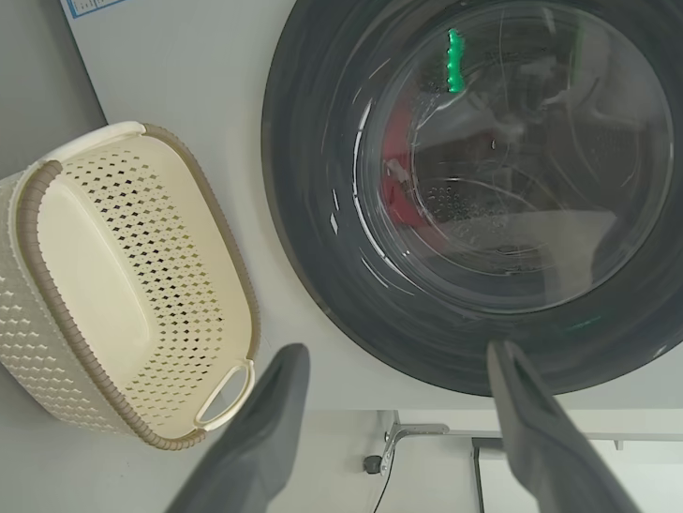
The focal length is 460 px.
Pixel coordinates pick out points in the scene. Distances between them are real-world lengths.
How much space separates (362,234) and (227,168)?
13.4 centimetres

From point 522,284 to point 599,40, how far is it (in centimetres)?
20.4

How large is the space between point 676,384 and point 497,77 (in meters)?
0.327

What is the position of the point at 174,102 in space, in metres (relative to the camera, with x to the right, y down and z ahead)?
(-0.140, -0.130, 0.408)

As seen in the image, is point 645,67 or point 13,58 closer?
point 645,67

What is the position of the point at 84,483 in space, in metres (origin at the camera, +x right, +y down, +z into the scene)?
(-0.261, 0.232, 0.478)

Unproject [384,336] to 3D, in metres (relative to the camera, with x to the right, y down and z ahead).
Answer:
(0.042, 0.077, 0.434)

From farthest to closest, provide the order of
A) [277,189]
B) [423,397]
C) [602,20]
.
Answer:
[423,397], [277,189], [602,20]

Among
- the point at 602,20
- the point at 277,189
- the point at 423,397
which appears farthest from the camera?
the point at 423,397

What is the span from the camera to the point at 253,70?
373 mm

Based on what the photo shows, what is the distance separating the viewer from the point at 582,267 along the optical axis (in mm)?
374

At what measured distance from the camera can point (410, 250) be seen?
1.436 feet

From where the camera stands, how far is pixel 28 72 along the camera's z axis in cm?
43.1

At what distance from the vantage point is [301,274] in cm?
42.5

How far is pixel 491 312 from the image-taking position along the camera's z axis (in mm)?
416

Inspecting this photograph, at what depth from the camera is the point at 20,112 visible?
0.425 meters

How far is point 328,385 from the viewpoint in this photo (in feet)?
1.711

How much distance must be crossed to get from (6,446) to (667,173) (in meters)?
0.590

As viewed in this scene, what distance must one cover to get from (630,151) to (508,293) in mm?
155

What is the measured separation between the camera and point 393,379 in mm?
488

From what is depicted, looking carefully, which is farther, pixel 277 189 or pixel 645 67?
pixel 277 189

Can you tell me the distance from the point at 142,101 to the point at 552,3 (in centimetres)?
33.8
